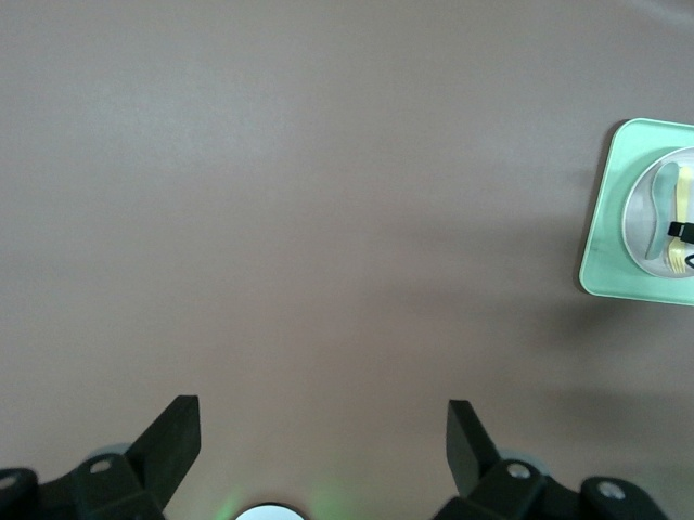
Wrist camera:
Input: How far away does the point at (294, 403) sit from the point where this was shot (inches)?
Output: about 26.6 in
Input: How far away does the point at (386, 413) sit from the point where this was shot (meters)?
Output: about 0.688 m
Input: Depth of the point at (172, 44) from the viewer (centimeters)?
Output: about 55.8 cm
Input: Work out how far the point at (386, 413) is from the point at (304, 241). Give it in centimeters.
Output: about 31.3 cm
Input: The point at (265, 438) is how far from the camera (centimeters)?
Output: about 68.7 cm
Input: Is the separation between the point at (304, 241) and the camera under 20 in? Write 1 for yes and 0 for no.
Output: 0
